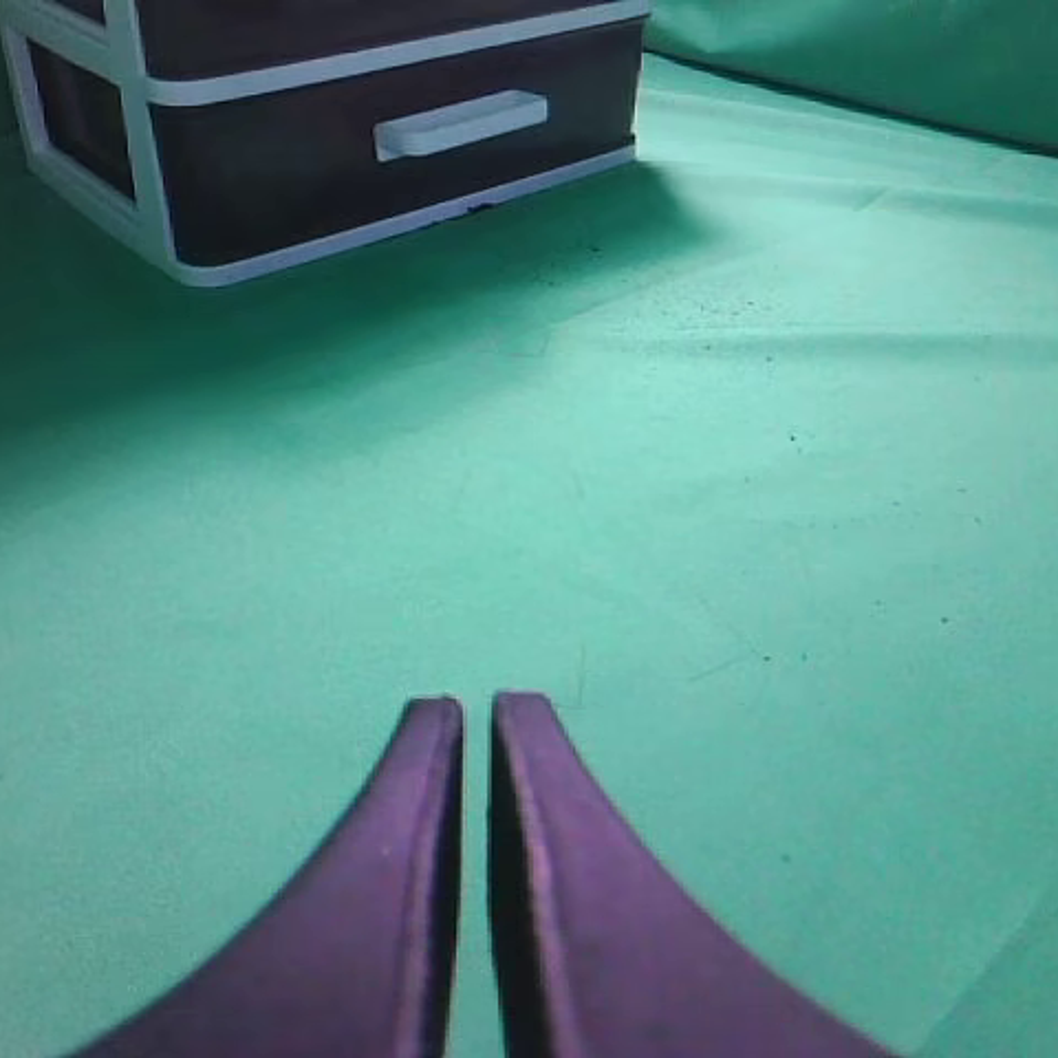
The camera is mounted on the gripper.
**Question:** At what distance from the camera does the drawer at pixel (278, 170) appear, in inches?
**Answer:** I'd say 22.4 inches.

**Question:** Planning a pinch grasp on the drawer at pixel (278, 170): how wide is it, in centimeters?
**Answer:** Looks like 7.7 centimeters.

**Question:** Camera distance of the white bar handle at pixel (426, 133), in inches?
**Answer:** 23.0 inches, roughly.

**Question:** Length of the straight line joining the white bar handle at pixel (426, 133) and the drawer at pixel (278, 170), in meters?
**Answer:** I'd say 0.082 meters.

